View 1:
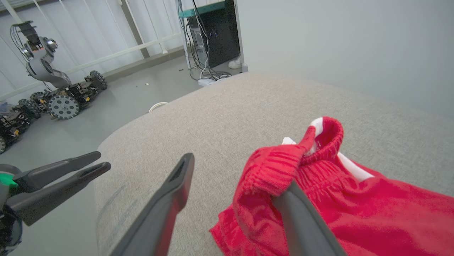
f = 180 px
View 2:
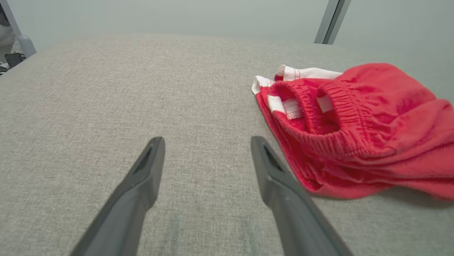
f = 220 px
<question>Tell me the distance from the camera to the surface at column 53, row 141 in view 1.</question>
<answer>about 49.9 inches</answer>
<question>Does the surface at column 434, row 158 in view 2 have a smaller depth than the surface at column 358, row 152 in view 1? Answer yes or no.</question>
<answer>yes</answer>
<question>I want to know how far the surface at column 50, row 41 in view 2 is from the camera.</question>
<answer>about 26.7 inches</answer>
